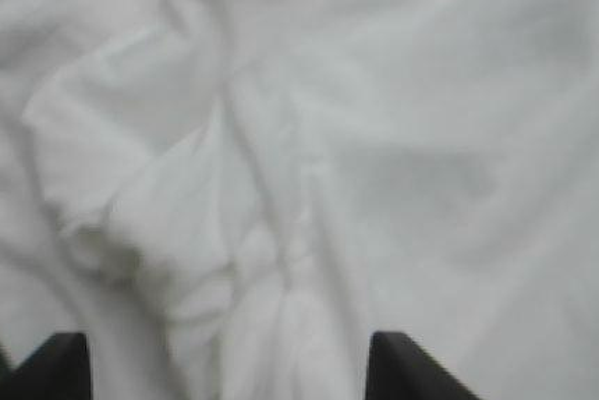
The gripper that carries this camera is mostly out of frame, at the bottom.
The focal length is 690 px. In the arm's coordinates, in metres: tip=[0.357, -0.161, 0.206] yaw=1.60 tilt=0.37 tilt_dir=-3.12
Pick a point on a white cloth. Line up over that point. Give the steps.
White cloth: pixel (226, 137)
Going straight down, the gripper lands at: (232, 292)
Error right in the picture ~ 0.000 m
Error up in the picture ~ 0.055 m
Picture right, in the arm's axes = (cos(yaw), sin(yaw)) = (cos(1.60), sin(1.60)) = (-0.029, 1.000)
Picture up, in the arm's axes = (-sin(yaw), cos(yaw)) = (-1.000, -0.029)
Move = error right * picture right + error up * picture up = 0.000 * (-0.029, 1.000) + 0.055 * (-1.000, -0.029) = (-0.055, -0.002) m
New position = tip + move = (0.357, -0.161) + (-0.055, -0.002) = (0.302, -0.163) m
Length of the move = sqrt((-0.055)**2 + (-0.002)**2) = 0.055 m
Already lined up (within 0.02 m)? 0.055 >= 0.02, so no
